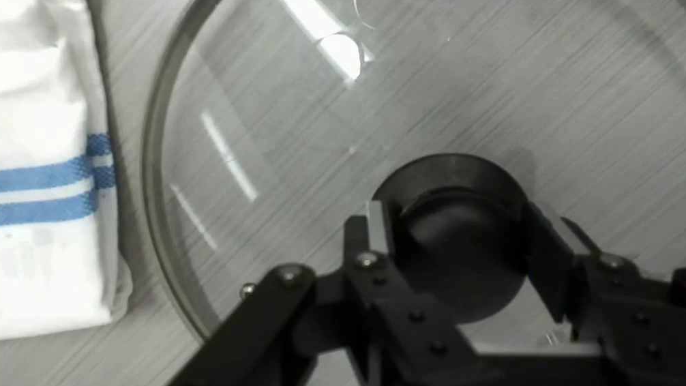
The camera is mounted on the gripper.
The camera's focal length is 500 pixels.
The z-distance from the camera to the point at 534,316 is 0.229 m.
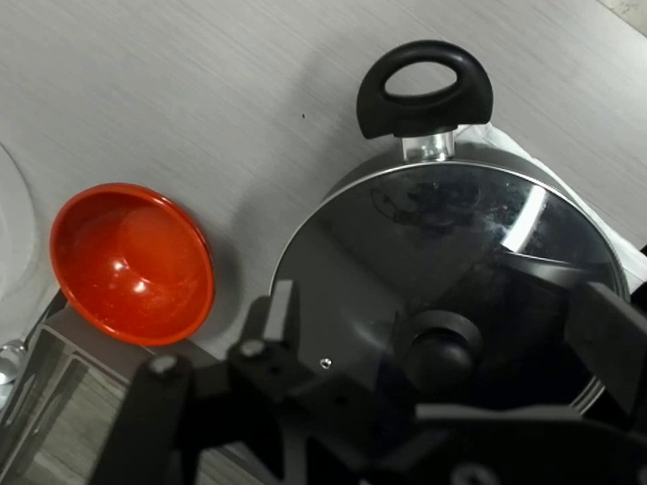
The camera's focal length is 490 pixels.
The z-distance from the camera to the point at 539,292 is 0.311 m.
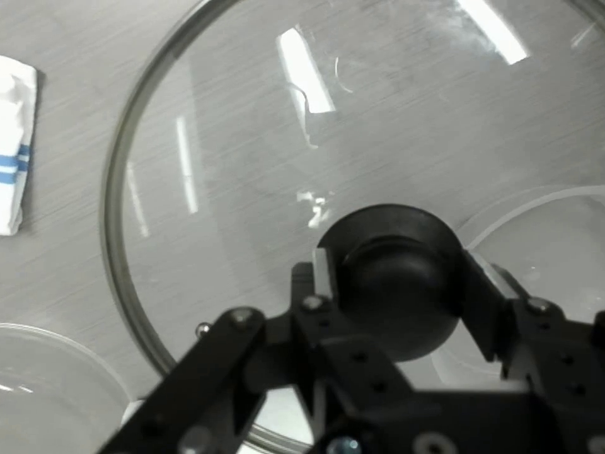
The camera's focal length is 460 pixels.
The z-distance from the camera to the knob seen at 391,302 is 0.153 m.
